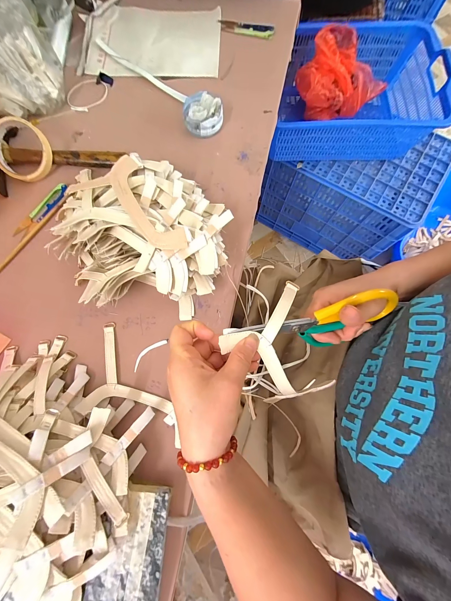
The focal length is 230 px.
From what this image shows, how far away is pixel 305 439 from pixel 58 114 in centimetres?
69.9

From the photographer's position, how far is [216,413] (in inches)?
7.29

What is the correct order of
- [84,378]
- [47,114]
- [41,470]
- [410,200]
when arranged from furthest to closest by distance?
[410,200] → [47,114] → [84,378] → [41,470]

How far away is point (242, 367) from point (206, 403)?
1.75 inches

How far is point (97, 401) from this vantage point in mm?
298

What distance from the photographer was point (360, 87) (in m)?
0.781

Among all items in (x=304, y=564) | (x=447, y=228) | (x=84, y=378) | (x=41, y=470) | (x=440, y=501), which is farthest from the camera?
(x=447, y=228)

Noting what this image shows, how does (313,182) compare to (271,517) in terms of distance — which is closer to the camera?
(271,517)

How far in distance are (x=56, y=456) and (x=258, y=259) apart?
104.0 centimetres

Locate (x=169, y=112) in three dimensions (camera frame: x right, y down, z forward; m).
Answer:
(-0.108, -0.351, 0.452)

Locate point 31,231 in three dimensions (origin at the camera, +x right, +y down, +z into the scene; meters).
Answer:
(-0.323, -0.112, 0.373)

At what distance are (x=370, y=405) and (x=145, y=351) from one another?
28.3 cm

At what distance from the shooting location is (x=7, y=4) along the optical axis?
0.354 metres

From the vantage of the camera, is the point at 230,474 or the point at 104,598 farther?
the point at 104,598

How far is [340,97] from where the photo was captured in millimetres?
743

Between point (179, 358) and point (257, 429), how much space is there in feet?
0.675

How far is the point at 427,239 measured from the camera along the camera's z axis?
1152 mm

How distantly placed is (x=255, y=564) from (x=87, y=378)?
277 mm

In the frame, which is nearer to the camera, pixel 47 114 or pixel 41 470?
pixel 41 470

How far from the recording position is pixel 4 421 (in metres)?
0.242

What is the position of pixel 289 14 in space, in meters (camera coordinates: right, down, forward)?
(0.140, -0.639, 0.564)

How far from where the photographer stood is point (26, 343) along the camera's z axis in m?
0.330

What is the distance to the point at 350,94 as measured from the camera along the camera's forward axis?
0.793 meters
